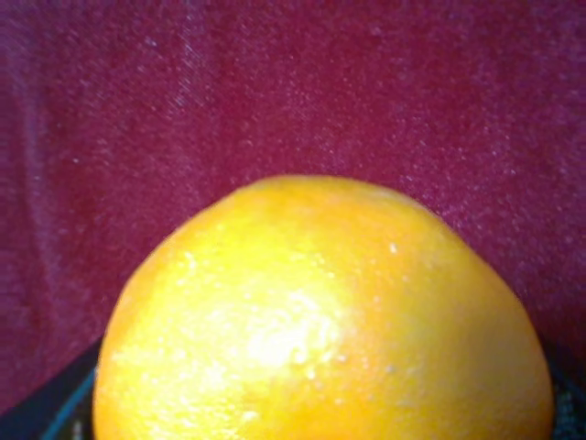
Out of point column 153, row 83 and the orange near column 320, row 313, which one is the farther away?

Farther: point column 153, row 83

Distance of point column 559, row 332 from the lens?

The depth is 17.0 centimetres.

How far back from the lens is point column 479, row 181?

About 16.5 centimetres from the camera.

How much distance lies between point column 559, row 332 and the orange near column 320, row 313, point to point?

roughly 12.8 centimetres

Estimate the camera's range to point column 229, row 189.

Estimated at 16.9 centimetres.

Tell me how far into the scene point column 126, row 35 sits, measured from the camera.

It's 16.3 centimetres away.

